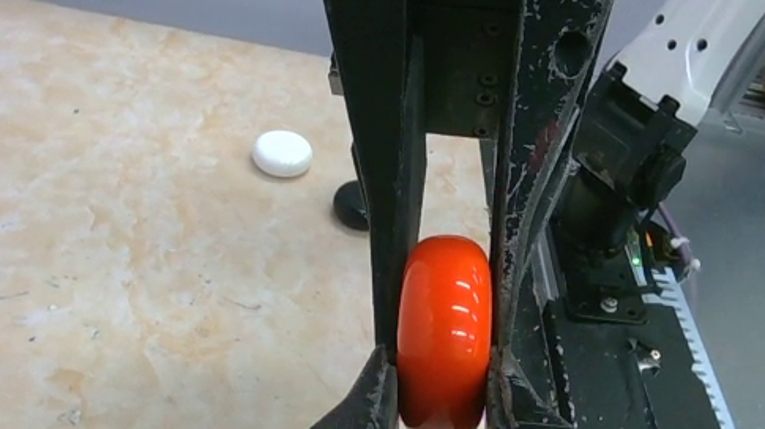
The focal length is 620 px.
To reach the white disc near 283,153, the hand has to go left.
The distance between the lens and the round orange plastic charging case near 444,332 is 5.0 inches.
